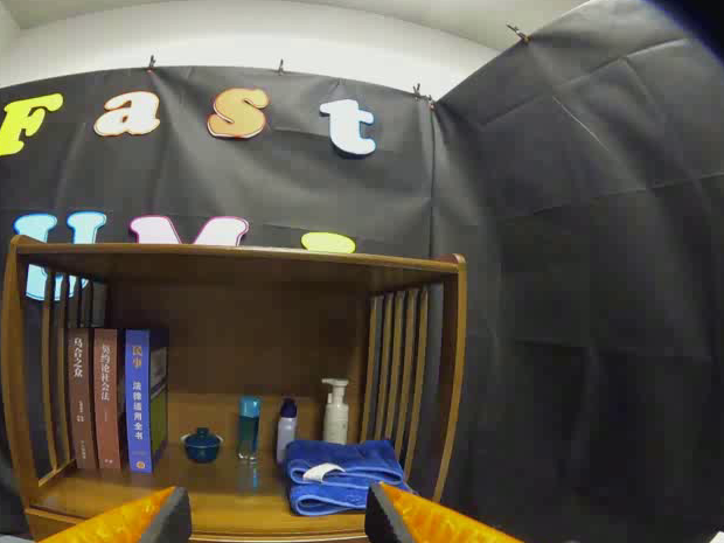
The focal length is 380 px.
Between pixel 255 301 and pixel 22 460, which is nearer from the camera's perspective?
pixel 22 460

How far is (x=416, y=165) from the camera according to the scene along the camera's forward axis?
1.253 metres

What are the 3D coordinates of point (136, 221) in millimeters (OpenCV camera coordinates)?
(-601, -182, 910)

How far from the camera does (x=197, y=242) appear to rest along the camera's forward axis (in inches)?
37.17

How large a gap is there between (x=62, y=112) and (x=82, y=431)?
4.060 feet

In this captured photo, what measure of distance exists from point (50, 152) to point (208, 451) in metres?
1.164

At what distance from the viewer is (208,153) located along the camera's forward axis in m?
1.038

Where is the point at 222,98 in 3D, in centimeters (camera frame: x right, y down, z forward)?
(-42.1, -69.2, 111.0)

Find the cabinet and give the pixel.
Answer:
(234, 447)

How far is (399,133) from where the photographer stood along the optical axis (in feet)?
4.188

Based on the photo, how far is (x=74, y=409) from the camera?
41.8 centimetres

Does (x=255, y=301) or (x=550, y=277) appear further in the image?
(x=550, y=277)

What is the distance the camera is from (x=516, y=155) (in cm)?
103.7

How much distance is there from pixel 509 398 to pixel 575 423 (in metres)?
0.230

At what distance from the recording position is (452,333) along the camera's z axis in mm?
448

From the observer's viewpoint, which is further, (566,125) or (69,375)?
(566,125)

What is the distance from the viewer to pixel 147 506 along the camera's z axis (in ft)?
0.307

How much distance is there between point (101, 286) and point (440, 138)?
121.9cm
